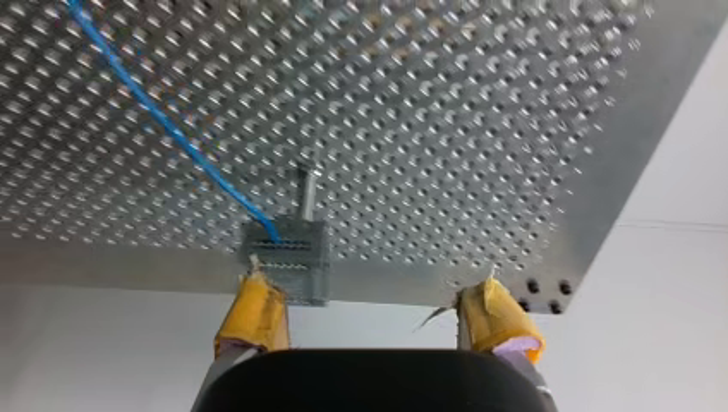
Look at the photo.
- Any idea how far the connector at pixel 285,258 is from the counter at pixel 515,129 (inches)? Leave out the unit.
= 7.7
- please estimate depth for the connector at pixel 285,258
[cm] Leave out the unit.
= 27.4
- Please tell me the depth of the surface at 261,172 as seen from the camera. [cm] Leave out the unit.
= 39.9
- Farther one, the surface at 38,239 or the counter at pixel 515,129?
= surface at 38,239
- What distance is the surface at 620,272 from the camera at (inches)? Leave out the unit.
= 45.3
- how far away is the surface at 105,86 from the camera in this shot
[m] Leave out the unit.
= 0.348
